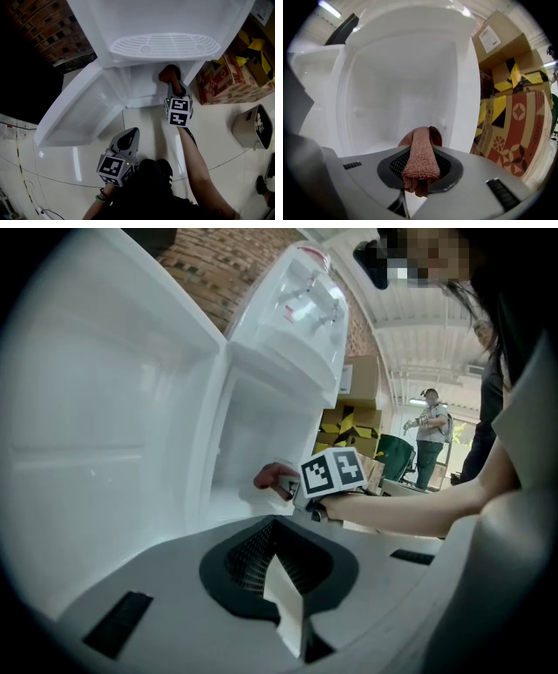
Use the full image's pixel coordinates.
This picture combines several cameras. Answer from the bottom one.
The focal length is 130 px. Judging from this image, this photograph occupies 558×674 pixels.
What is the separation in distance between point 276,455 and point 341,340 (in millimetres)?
407

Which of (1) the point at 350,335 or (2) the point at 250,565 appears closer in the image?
(2) the point at 250,565

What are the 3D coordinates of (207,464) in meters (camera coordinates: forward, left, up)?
(0.192, 0.116, -0.023)

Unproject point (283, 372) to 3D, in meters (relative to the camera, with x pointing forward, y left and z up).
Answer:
(0.213, -0.006, 0.139)

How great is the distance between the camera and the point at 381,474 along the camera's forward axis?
749 mm

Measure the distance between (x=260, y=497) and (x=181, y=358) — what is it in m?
0.400

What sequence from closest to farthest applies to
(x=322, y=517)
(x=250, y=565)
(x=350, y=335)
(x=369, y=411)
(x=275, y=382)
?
(x=250, y=565) < (x=322, y=517) < (x=275, y=382) < (x=369, y=411) < (x=350, y=335)

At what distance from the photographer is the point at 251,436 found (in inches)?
16.70

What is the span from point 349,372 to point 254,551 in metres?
0.681

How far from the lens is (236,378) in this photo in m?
0.196

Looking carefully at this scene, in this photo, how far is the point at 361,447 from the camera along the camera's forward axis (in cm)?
55.4

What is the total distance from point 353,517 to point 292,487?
12.7 cm

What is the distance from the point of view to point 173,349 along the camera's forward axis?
0.105m

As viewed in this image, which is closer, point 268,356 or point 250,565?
point 250,565

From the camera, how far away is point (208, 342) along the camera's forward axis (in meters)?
0.121

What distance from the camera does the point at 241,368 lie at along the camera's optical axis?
0.192 m

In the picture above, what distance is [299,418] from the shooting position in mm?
371

